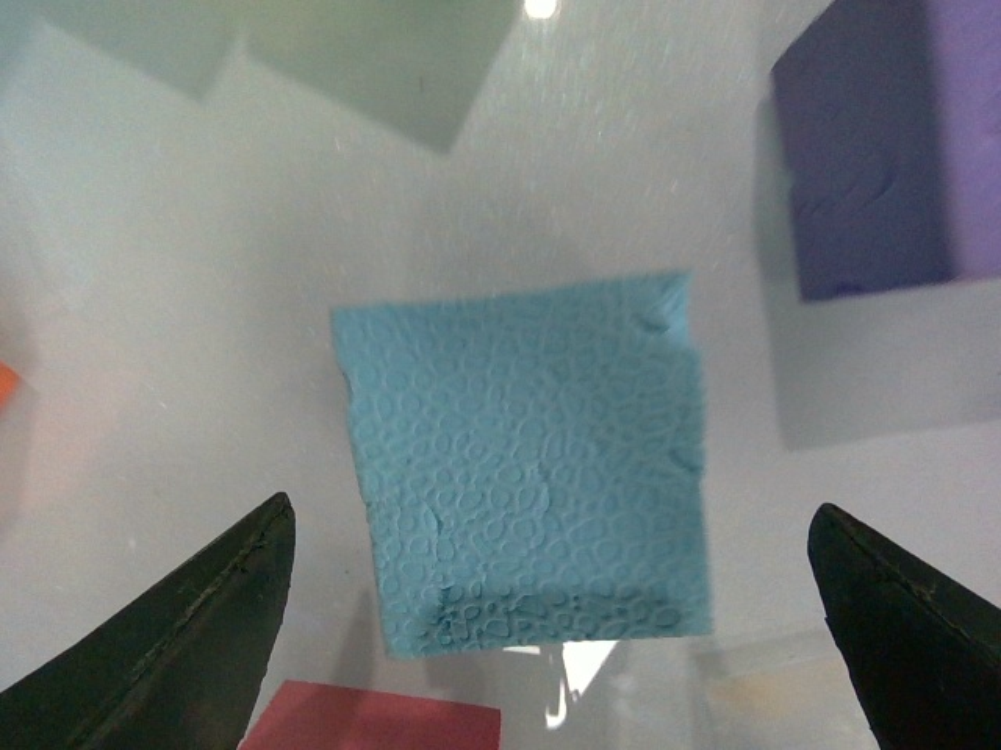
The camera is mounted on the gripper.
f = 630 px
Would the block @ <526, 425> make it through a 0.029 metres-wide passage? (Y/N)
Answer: N.
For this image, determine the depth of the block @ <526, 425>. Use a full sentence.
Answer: The picture puts the block @ <526, 425> at a depth of 0.11 metres.
